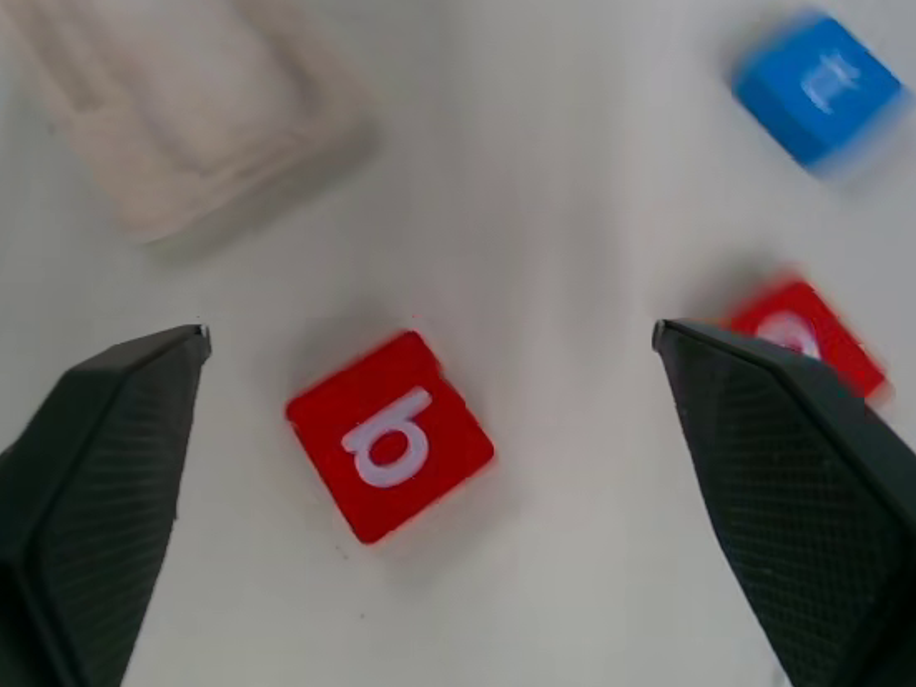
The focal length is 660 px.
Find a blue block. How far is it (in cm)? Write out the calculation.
Location: (813, 84)
Edges: (768, 131), (861, 44)
Size in the image = sqrt((861 - 768)^2 + (131 - 44)^2) = 127 px
Physical size ≈ 3.4 cm
Distance = focal length * physical size / size in the image = 660 * 3.4 / 127 = 17.7 cm
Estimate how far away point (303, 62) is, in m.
0.18
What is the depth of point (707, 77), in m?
0.19
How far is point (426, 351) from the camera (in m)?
0.14
